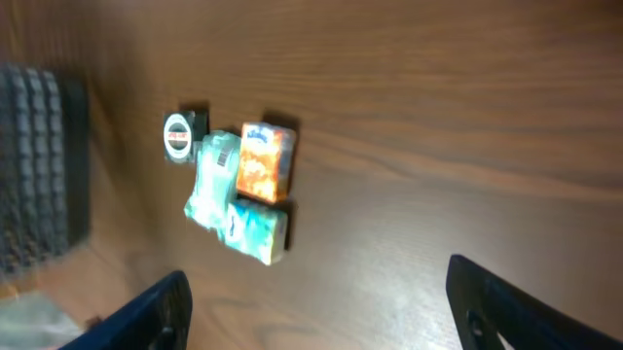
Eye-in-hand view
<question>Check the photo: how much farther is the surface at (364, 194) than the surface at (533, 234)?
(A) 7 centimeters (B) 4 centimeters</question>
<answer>A</answer>
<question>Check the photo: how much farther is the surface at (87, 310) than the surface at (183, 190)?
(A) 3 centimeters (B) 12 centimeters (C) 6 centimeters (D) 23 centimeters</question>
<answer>D</answer>
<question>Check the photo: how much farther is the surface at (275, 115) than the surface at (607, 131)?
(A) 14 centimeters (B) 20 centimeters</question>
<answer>A</answer>
